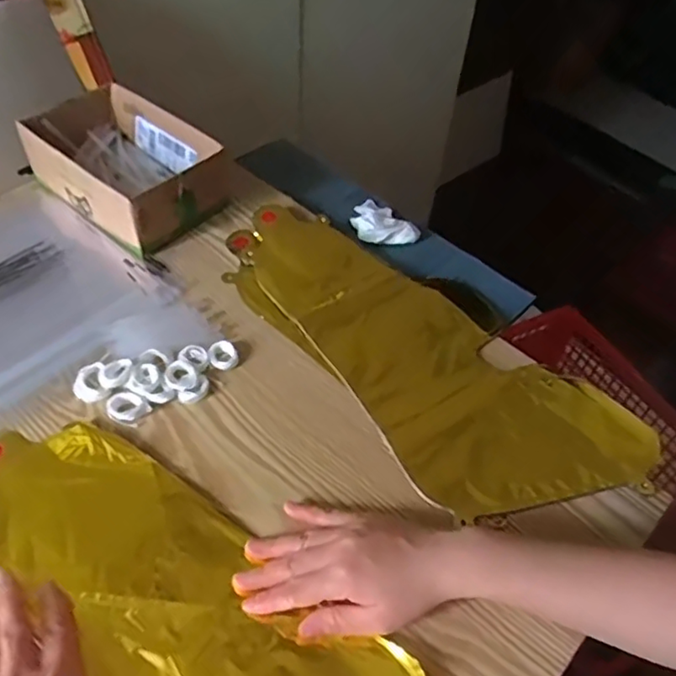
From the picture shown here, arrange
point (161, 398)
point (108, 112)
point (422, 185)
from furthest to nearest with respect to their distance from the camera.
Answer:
1. point (422, 185)
2. point (108, 112)
3. point (161, 398)

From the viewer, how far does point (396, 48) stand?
1432 millimetres

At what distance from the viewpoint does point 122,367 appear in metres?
0.52

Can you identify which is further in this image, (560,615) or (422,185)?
(422,185)

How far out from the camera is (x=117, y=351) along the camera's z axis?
21.61 inches

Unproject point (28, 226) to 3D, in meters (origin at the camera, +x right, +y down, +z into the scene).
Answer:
(-0.330, -0.118, 0.663)

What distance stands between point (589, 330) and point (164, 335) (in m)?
0.73

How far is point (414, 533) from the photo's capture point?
16.14 inches

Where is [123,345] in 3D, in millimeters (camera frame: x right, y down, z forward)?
(-193, 8, 552)

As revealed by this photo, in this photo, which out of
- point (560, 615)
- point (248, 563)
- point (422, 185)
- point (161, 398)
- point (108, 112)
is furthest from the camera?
point (422, 185)

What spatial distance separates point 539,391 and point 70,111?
585 millimetres

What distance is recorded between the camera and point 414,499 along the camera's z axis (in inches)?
18.37

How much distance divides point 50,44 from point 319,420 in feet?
1.75

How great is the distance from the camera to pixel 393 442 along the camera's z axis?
1.618 ft

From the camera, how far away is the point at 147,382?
0.52 m

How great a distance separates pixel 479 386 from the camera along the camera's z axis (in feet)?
1.82

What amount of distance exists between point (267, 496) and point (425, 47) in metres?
1.26

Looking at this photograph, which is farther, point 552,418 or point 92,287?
point 92,287

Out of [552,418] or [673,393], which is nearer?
[552,418]

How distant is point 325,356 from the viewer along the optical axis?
553mm

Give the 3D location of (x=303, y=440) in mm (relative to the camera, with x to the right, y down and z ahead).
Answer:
(-29, 85, 501)

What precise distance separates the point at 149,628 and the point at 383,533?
0.545 ft

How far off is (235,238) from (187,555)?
35.2 cm
